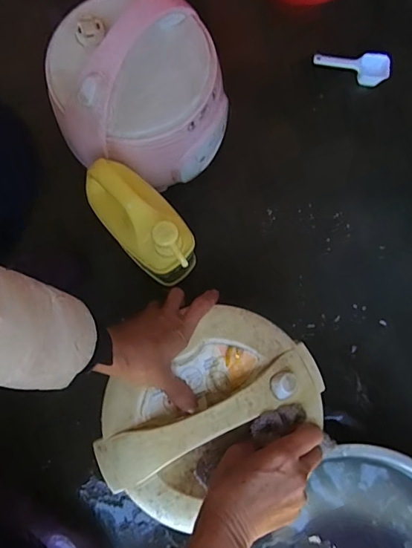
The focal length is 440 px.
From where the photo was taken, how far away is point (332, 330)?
2.282ft

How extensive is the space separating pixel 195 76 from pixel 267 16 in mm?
346

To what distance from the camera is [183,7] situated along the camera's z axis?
0.545 meters

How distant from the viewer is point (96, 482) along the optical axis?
0.658m

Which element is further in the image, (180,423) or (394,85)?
(394,85)

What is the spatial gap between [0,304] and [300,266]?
520 millimetres

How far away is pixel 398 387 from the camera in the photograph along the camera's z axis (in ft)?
2.250

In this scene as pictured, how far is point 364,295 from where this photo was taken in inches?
27.87

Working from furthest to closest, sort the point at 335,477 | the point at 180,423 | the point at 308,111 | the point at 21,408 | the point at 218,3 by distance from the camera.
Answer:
the point at 218,3
the point at 308,111
the point at 21,408
the point at 335,477
the point at 180,423

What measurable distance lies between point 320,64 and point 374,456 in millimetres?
632

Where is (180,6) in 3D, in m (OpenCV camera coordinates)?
(-0.032, -0.333, 0.542)

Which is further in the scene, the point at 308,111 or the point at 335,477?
the point at 308,111

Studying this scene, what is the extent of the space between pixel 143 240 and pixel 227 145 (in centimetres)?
32.3

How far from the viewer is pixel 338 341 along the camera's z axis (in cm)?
69.2

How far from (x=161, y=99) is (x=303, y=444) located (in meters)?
0.415

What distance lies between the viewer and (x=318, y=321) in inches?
27.41

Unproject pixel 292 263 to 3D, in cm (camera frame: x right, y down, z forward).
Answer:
(14.1, -1.8, 71.1)

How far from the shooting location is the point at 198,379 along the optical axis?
467mm

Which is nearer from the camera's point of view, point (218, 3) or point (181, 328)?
point (181, 328)

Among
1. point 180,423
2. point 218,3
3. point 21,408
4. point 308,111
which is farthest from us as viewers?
point 218,3

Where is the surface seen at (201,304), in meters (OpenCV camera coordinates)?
(-0.005, 0.032, 0.471)

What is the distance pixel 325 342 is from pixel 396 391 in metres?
0.133

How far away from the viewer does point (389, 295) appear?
70.8 centimetres
